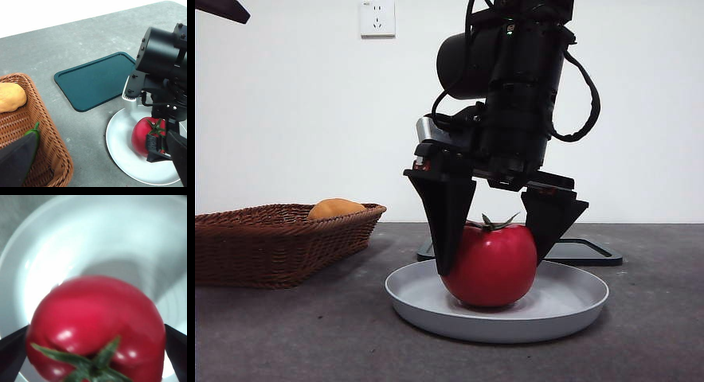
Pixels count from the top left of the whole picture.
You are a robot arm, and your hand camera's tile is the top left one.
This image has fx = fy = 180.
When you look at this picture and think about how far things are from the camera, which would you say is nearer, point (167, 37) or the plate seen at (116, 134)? point (167, 37)
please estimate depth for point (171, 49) 21.5cm
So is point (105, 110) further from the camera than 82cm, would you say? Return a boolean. false
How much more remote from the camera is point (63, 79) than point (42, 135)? 16.4cm
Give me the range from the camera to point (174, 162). 10.7cm
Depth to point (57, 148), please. 31.0cm
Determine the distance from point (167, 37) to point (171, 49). 1.7cm
